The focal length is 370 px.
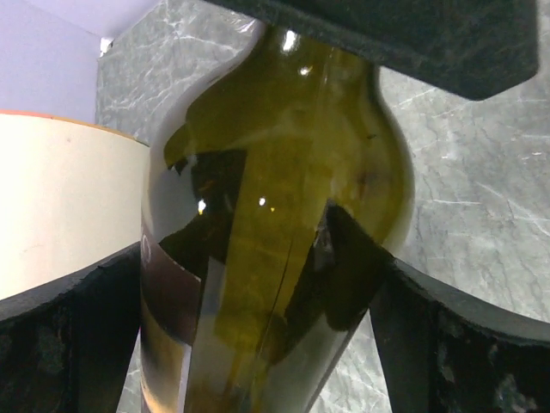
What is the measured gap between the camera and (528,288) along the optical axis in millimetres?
232

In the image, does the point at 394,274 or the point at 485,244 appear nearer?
the point at 394,274

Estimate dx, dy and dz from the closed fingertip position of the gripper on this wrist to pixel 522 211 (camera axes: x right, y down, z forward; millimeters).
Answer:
(168, -15, 91)

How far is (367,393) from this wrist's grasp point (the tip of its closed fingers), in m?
0.205

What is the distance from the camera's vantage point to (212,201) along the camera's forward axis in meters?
0.080

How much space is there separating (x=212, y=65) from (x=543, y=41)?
34.9 centimetres

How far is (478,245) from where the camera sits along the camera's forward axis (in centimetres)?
25.3

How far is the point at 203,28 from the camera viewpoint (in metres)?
0.496

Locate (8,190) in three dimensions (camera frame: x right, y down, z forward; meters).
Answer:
(-0.208, -0.012, 0.285)

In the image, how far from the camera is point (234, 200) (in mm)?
79

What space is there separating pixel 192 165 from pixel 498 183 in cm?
24.0

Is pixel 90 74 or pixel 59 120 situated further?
pixel 90 74

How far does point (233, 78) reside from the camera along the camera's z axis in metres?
0.082

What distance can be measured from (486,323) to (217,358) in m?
0.063

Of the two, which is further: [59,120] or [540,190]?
[59,120]

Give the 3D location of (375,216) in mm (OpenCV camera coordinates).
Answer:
(23, 2, 85)

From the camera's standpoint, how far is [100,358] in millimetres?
104

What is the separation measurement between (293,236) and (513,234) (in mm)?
222

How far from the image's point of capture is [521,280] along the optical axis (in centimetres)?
23.5

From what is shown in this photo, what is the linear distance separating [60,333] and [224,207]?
4.8 cm

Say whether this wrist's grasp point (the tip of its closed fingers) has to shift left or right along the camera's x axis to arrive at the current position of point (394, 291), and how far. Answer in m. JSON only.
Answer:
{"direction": "right", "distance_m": 0.045}

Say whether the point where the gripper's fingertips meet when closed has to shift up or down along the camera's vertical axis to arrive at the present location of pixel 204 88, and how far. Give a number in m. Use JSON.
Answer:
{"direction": "up", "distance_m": 0.046}

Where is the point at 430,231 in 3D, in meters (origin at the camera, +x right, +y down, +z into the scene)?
(0.115, 0.018, 0.275)

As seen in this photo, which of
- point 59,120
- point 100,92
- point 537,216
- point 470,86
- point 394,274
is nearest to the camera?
point 470,86

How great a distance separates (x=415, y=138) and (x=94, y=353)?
266mm

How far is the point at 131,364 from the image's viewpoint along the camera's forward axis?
494mm

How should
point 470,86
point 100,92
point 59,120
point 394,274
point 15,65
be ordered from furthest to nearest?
1. point 100,92
2. point 15,65
3. point 59,120
4. point 394,274
5. point 470,86
